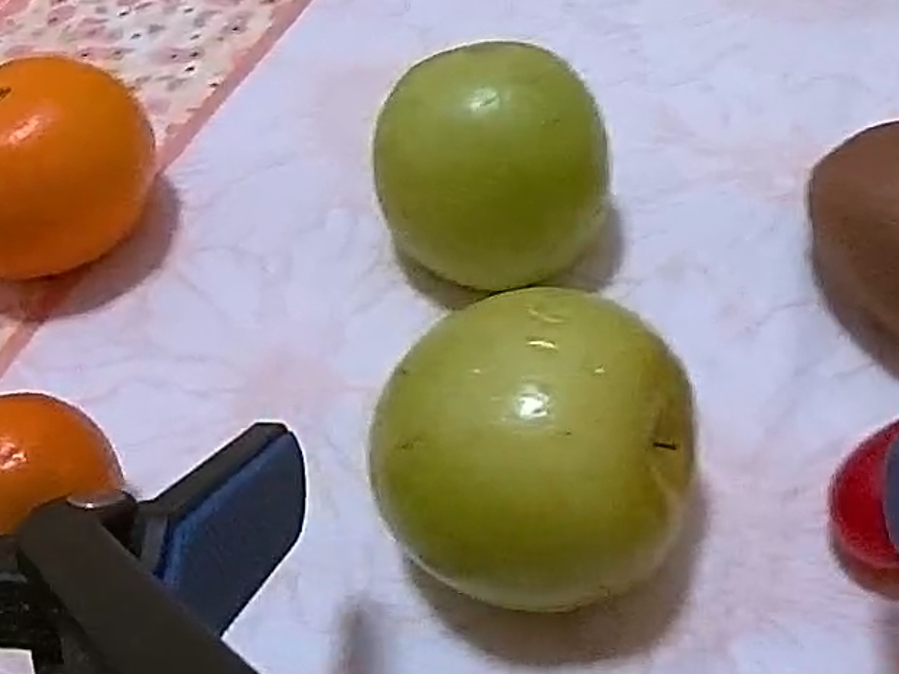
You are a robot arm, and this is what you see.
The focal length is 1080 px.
Q: How wide does the hand have to open to take the green apple seen at (536,427), in cm?
A: I'd say 5.2 cm.
Q: Give me the range from the camera to the cherry tomato seen at (857,492). Report lengths in cm.
A: It's roughly 18.1 cm from the lens.
Q: What is the distance between the camera and the green apple seen at (536,427), in cm?
A: That's 15.7 cm.
